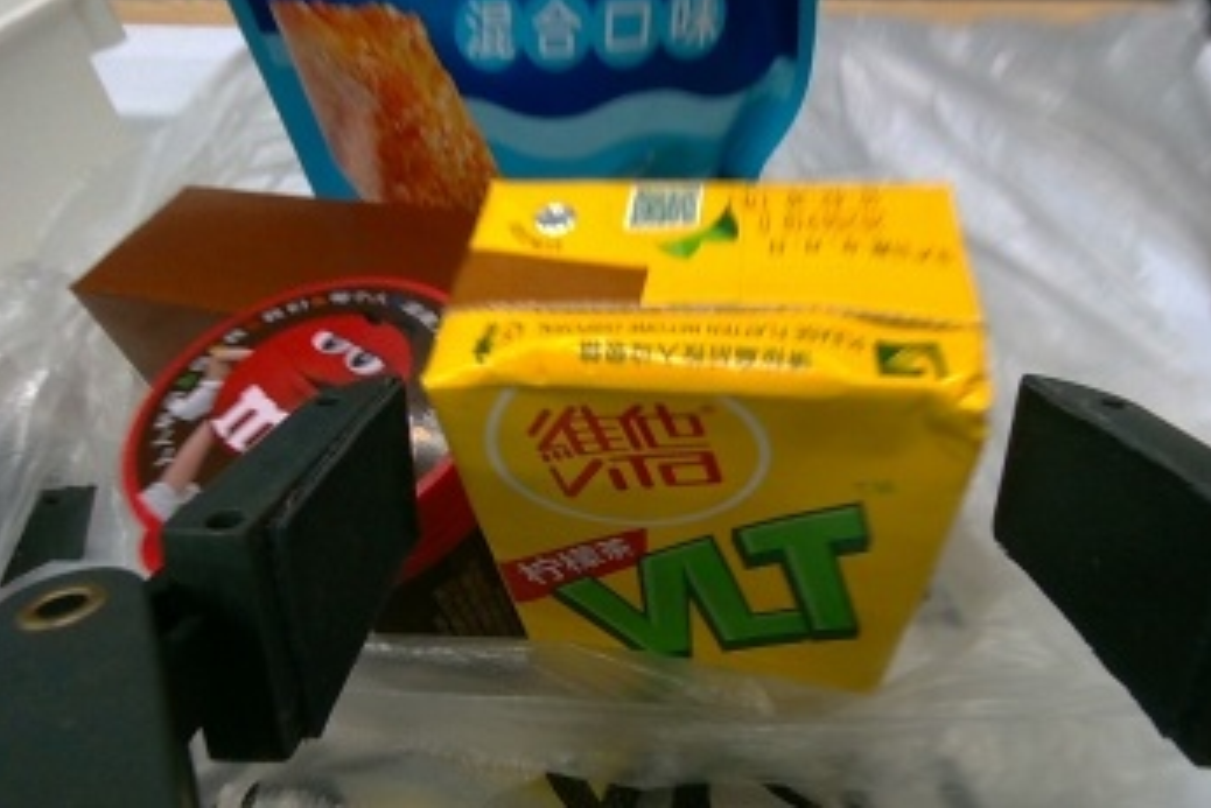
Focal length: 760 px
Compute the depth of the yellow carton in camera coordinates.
I'd estimate 8.4 cm.
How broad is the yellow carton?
The yellow carton: about 6.3 cm.
